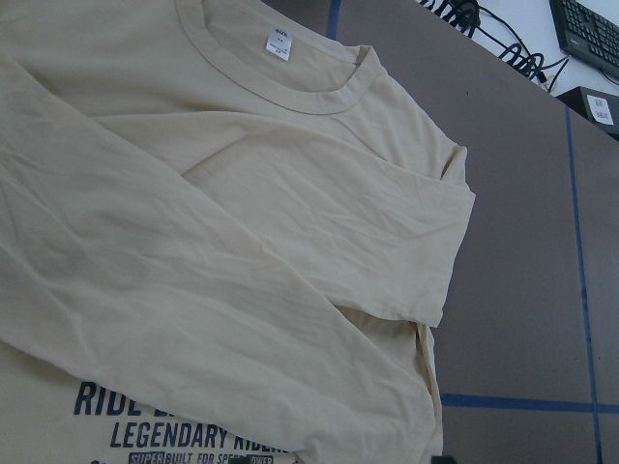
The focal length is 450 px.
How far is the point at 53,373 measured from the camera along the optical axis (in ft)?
0.754

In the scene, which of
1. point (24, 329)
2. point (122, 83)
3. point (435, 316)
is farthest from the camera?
point (435, 316)

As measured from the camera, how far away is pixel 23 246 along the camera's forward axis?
0.231m

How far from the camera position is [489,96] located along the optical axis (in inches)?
20.62

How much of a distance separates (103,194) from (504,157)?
431 millimetres

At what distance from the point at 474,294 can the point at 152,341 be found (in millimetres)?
304

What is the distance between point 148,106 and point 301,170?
0.117 m

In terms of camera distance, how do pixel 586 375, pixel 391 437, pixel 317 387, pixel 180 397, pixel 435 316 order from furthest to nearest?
pixel 586 375, pixel 435 316, pixel 391 437, pixel 317 387, pixel 180 397

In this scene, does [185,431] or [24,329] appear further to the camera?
[185,431]

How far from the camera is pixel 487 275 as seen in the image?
0.450m

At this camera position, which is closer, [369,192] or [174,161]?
[174,161]

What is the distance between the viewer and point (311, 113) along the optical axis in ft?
1.199

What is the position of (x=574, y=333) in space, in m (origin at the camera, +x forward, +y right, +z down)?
(0.517, 0.305, 0.114)

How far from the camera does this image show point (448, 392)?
38.4 centimetres

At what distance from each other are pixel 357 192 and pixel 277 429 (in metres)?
0.189

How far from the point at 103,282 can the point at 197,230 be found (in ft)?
0.205

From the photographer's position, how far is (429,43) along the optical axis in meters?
0.479

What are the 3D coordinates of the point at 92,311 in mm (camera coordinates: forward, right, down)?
(242, -117, 42)

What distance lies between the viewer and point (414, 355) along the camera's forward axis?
0.367 meters

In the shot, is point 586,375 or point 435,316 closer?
point 435,316

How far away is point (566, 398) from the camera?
0.480m

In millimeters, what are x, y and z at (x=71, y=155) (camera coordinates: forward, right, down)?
(254, -135, -45)

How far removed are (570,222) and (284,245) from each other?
1.393ft
